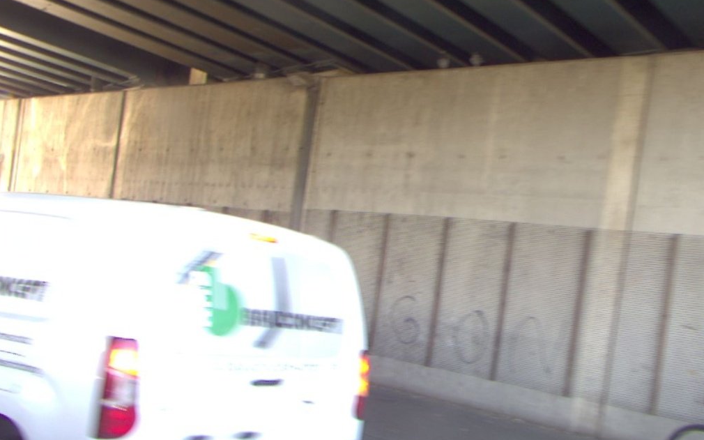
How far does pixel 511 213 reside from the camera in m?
8.89

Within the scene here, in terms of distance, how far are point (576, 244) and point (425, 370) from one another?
8.92 feet

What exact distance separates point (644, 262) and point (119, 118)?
11423 millimetres

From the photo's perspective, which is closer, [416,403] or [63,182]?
[416,403]

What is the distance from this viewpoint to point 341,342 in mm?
3971

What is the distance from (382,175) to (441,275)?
6.15 ft

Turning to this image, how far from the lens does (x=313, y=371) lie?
3.74m

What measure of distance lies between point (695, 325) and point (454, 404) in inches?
132

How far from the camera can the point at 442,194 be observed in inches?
381

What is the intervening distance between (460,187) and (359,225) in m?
1.85

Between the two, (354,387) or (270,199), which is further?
(270,199)

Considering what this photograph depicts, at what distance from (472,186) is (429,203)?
2.38 feet

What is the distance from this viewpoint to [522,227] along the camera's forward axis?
8766 mm

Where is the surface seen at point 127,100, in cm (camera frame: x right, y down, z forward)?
(-445, -225, 1540)

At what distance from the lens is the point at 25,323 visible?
3.42 metres

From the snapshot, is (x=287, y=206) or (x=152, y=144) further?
(x=152, y=144)

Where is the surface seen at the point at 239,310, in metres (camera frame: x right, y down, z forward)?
(-0.53, 0.43, 3.43)

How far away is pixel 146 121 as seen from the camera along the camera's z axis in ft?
48.4

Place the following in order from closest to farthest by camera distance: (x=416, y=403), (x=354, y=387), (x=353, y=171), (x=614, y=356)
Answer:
(x=354, y=387)
(x=614, y=356)
(x=416, y=403)
(x=353, y=171)

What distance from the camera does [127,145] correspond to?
15.1m

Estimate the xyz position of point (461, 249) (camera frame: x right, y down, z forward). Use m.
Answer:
(1.50, 0.37, 9.34)

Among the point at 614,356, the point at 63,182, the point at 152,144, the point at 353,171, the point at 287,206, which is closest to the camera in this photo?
the point at 614,356

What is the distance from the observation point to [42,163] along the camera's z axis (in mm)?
17188
